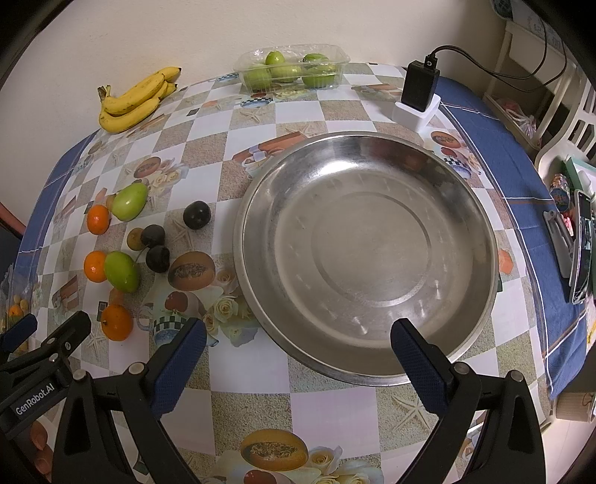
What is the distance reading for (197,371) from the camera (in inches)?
6.47

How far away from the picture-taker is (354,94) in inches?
11.73

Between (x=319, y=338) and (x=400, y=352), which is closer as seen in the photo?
(x=400, y=352)

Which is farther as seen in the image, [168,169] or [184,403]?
[168,169]

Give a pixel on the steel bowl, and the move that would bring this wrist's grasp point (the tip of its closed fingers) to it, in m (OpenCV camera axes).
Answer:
(368,256), offset (0.061, -0.036, 0.064)

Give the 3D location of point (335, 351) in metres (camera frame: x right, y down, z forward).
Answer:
(0.028, 0.068, 0.153)

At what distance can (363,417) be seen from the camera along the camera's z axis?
5.53 inches

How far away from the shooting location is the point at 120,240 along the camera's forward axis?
224 millimetres

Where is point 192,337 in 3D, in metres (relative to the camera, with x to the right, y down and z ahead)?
(-0.047, 0.036, 0.089)

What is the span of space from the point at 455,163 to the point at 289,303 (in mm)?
275

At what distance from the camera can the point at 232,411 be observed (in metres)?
0.149

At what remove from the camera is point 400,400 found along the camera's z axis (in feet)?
0.467

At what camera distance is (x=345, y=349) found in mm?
158

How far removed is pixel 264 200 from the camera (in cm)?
19.7

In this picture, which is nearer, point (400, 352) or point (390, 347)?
point (400, 352)

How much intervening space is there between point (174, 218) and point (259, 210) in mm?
109

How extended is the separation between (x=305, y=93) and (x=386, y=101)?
13.3cm

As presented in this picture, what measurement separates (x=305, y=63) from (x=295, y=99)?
0.065 m
